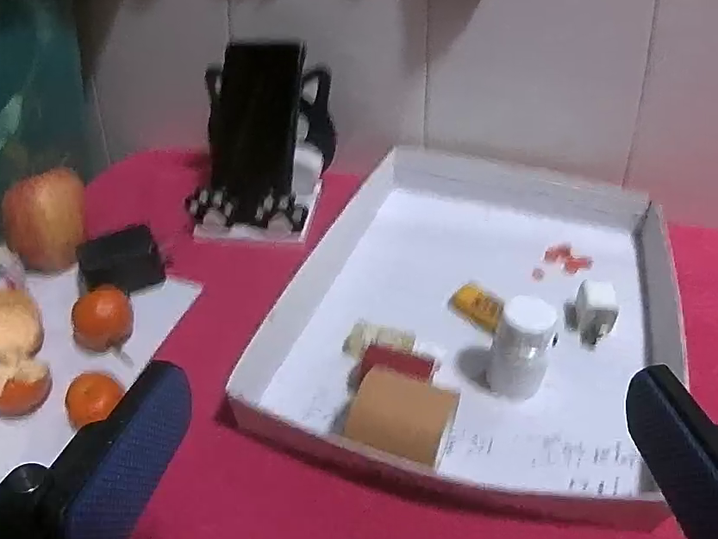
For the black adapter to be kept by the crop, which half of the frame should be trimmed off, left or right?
right
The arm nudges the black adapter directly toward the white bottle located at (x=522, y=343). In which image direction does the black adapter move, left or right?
right
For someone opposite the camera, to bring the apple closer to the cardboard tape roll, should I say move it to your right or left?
left
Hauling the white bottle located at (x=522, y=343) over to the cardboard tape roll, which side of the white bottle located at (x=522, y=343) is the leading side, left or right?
left
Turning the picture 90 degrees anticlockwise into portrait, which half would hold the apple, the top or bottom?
bottom
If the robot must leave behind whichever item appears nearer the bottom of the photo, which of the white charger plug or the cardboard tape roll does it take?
the white charger plug
